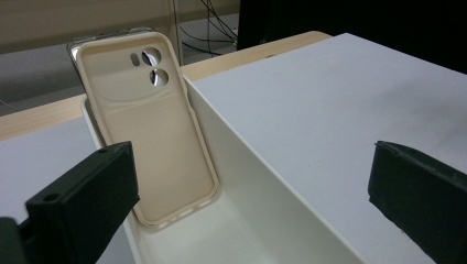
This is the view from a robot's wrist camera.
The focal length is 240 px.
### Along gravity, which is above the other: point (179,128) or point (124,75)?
point (124,75)

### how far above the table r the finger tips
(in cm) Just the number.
13.8

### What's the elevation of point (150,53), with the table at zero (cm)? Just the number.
12.1

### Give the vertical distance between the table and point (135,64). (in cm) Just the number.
11.5

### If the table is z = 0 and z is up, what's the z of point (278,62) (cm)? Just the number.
0.0

